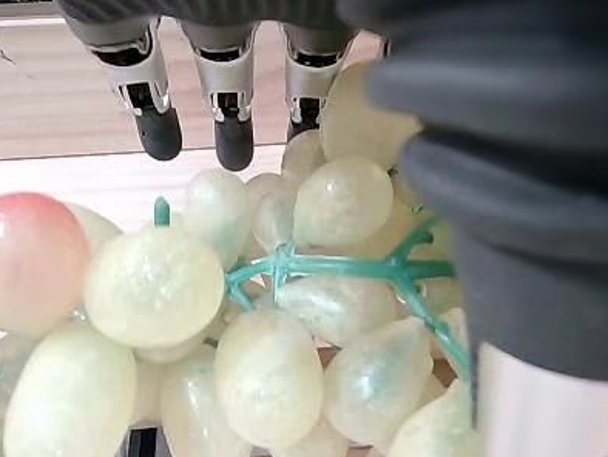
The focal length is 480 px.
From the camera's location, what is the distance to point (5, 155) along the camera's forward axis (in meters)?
0.233

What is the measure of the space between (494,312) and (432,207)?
1.5 centimetres

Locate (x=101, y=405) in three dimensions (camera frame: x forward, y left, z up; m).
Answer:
(0.084, 0.037, -0.032)

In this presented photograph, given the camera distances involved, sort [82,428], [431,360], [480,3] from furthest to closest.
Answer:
[431,360] > [82,428] > [480,3]

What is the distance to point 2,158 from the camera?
0.234 meters

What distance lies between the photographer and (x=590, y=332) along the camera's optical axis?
54 millimetres

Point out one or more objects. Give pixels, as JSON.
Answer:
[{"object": "green grapes", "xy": [232, 366]}]

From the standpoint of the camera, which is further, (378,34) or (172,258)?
(172,258)

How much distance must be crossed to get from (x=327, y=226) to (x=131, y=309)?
1.99 inches

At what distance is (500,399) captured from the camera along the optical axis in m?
0.065

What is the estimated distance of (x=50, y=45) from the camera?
0.682 feet

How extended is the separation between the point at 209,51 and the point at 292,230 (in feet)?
0.166

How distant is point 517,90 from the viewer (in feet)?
0.171

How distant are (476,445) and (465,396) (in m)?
0.015

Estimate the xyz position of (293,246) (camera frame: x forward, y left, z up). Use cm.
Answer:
(11.9, 0.3, -0.5)

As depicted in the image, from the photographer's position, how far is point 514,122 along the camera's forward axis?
0.175 feet

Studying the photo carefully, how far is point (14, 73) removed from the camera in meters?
0.214

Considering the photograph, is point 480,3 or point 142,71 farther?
point 142,71
